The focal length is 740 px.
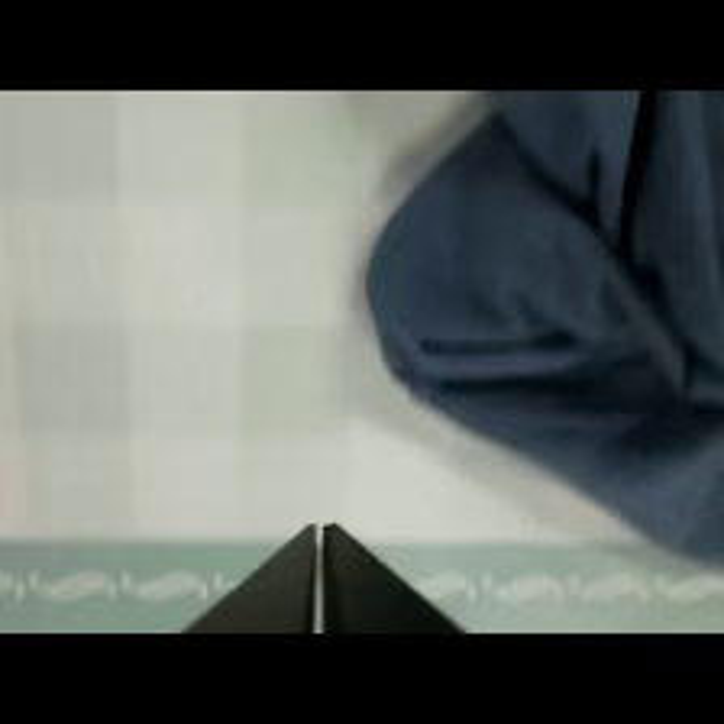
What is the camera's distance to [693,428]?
283mm

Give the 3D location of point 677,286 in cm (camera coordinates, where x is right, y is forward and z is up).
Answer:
(12.6, 25.8, 4.0)

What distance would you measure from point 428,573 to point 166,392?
0.428 feet

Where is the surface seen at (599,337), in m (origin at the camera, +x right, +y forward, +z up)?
(0.106, 0.274, 0.024)

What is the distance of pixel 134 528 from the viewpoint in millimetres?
294

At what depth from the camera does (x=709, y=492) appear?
291 millimetres

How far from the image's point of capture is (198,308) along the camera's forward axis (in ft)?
0.88

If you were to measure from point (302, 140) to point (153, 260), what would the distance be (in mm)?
66

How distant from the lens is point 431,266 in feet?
0.87

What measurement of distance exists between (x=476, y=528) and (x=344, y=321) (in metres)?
0.10

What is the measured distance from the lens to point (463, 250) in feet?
0.86

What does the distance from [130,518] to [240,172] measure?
13.9 centimetres

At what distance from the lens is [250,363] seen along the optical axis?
0.28 metres

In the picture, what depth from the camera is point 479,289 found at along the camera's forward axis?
0.27m

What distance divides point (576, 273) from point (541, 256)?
14mm

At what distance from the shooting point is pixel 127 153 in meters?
0.25

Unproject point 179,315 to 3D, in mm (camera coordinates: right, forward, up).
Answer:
(-49, 269, 32)

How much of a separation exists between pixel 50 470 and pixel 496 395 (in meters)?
0.17
